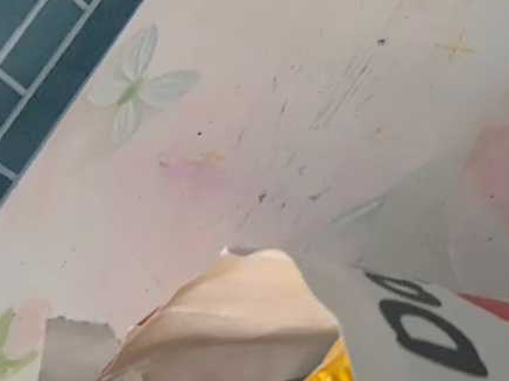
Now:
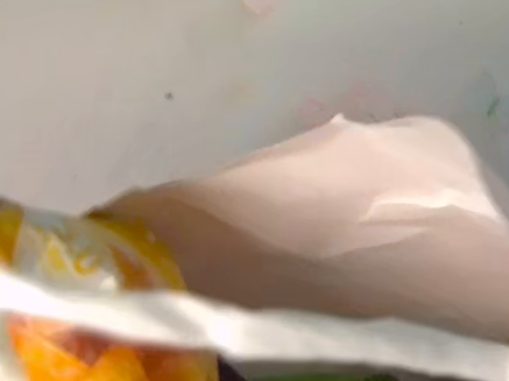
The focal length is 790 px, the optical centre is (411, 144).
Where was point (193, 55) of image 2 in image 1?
[410, 1]
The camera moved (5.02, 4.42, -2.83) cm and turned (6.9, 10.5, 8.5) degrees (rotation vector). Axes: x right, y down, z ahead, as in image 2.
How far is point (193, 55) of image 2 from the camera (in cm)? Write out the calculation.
In image 1: (410, 1)
Lens distortion: small, but non-square pixels can throw off triangulation
Depth: about 59.9 cm
